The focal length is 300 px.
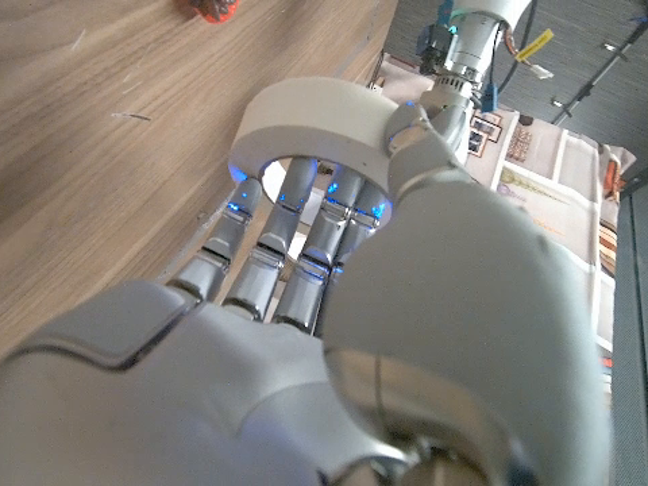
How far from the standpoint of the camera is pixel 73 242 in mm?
227

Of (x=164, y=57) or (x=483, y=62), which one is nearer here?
(x=164, y=57)

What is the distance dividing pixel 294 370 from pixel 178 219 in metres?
0.339

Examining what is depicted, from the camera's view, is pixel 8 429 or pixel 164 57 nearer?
pixel 8 429

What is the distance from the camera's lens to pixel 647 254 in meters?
1.698

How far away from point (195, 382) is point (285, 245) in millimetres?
85

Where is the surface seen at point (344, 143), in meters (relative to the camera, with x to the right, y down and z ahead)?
(0.008, -0.036, 0.122)

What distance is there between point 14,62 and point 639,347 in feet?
7.110

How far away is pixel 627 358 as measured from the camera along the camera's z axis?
1506mm

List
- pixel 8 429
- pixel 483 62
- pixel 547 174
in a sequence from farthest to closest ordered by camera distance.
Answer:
pixel 547 174, pixel 483 62, pixel 8 429

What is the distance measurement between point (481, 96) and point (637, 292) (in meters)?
1.919

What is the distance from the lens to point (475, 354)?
0.047m

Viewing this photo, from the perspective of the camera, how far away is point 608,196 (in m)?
1.002

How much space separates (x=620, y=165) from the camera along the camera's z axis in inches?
42.20

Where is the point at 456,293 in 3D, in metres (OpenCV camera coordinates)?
(0.022, 0.008, 0.052)

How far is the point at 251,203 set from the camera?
14.7 cm

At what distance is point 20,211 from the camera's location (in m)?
0.180

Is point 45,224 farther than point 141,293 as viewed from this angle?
Yes

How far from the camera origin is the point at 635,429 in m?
1.336

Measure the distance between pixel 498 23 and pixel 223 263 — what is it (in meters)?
0.381

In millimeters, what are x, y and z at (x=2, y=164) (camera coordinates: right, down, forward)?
(-186, -42, 160)

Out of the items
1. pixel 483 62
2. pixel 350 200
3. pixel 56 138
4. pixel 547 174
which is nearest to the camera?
pixel 350 200

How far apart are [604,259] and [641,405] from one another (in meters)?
0.961
